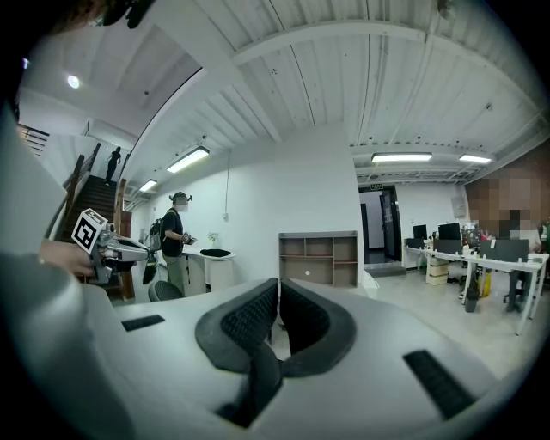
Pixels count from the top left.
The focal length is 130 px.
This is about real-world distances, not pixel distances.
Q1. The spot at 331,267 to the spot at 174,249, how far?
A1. 1.96 m

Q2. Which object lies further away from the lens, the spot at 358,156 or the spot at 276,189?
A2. The spot at 358,156

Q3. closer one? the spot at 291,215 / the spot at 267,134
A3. The spot at 291,215

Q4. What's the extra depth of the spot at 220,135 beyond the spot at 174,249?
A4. 0.54 m

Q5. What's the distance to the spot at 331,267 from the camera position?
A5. 1.40 m

